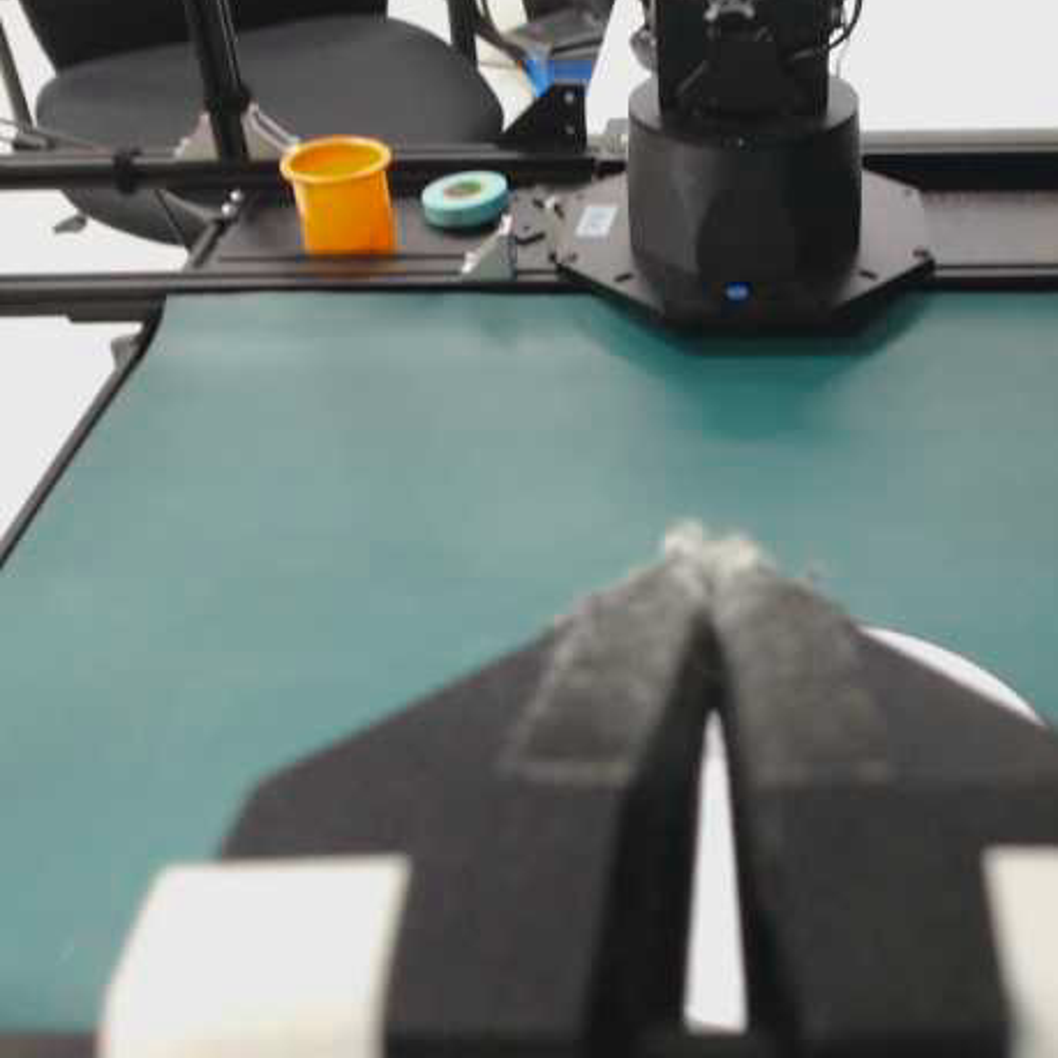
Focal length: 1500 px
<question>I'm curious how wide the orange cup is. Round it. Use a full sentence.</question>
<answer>The estimated width of the orange cup is 5cm.</answer>
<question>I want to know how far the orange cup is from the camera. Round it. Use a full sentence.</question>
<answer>The orange cup lies at roughly 83cm from the camera.</answer>
